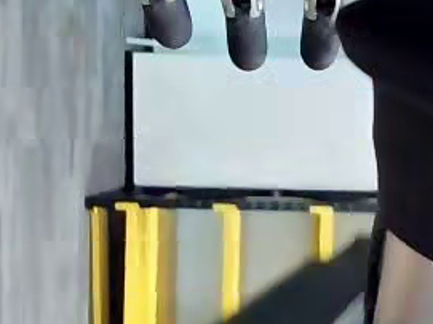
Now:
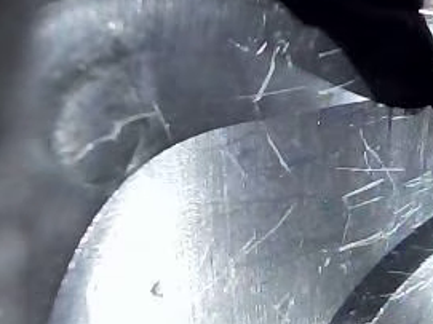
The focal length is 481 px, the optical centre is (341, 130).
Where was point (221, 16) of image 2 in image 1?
out of view
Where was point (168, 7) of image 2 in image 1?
out of view
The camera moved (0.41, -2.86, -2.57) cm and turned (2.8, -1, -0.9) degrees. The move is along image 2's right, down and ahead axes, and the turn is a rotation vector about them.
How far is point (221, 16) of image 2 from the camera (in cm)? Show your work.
Match in image 1: out of view, so can't triangulate
Depth by eye ≈ 8.0 cm
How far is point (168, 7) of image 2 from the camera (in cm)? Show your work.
Match in image 1: out of view, so can't triangulate
Depth by eye ≈ 7.6 cm
